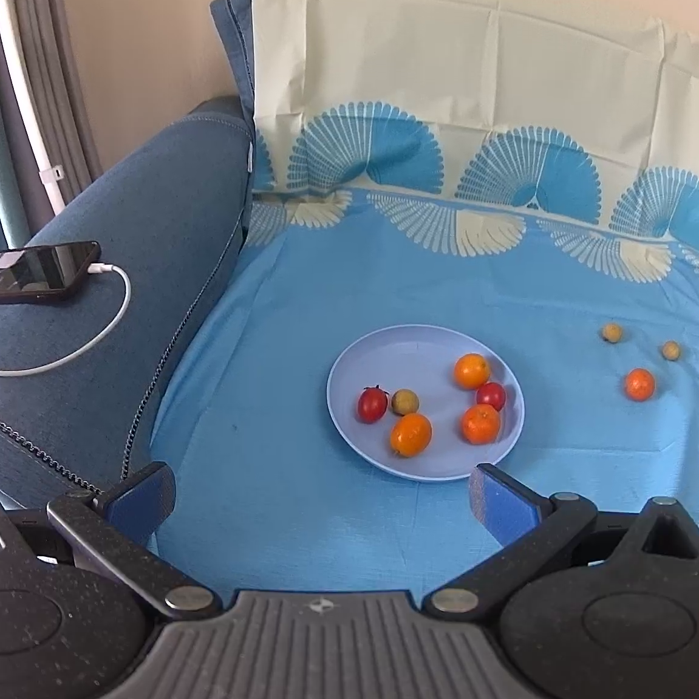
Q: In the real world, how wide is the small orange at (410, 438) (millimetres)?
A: Probably around 42 millimetres.
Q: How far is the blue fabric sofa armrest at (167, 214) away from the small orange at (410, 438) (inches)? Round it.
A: 14 inches or so.
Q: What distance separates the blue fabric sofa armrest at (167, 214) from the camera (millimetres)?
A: The camera is 478 millimetres from the blue fabric sofa armrest at (167, 214).
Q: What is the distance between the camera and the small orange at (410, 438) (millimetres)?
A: Depth: 389 millimetres.
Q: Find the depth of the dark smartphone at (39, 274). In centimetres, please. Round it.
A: 34 centimetres or so.
